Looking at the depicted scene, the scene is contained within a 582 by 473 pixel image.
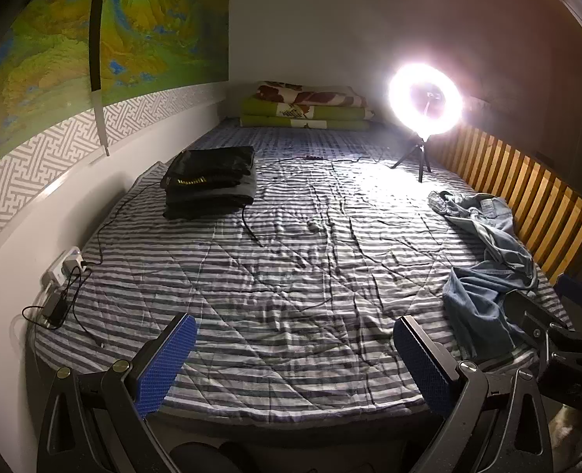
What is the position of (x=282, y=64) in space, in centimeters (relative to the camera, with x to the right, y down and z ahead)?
(-7.9, -146.0, 165.7)

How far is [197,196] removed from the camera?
0.623 meters

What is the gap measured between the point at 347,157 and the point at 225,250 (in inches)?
33.67

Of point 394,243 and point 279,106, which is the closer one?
point 394,243

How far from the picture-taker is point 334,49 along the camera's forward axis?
5.014 feet

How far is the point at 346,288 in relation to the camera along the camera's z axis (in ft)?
1.570

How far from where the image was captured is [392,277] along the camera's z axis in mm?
505

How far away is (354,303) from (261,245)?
26.2 cm

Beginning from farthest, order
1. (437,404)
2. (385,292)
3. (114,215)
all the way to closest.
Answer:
(114,215), (385,292), (437,404)

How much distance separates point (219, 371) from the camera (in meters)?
0.330

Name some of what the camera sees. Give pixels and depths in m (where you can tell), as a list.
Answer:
- power strip (62, 271)
- striped bed (275, 252): 0.564 m
- tripod (424, 104): 0.952 m

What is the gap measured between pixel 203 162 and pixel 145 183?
44.8cm

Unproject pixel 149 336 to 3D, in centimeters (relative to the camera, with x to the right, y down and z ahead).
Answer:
(-26.8, 18.5, 36.7)

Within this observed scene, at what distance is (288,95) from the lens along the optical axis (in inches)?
64.06

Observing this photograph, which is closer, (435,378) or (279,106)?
(435,378)

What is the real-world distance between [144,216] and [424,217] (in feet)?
3.108

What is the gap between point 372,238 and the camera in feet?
2.029

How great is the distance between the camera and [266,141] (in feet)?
4.437
